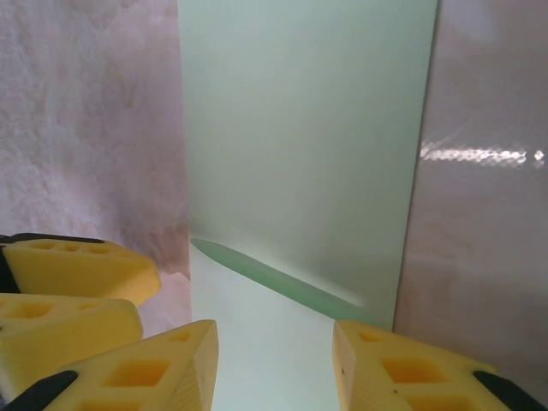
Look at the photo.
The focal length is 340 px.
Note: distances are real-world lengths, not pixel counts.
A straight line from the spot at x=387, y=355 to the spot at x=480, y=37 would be 6.7cm long.
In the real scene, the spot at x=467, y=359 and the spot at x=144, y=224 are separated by 15.5cm, point to point.
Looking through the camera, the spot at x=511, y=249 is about 6.9cm away.
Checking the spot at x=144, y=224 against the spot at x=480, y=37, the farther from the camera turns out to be the spot at x=144, y=224.
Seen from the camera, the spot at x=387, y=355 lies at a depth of 7.0cm.
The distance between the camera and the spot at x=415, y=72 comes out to 7.5cm.
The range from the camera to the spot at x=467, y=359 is 6.8cm.
